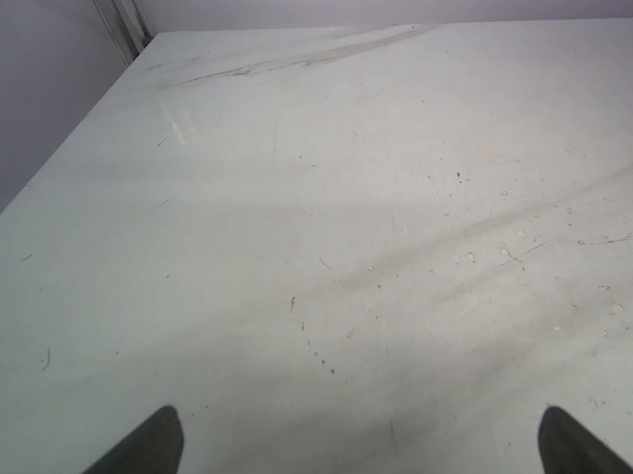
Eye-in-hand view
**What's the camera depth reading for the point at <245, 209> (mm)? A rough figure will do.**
229

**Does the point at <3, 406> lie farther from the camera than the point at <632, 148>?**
no

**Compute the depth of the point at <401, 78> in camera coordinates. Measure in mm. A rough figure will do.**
297

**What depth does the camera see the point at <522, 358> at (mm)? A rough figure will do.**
148

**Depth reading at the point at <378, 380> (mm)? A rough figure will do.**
154

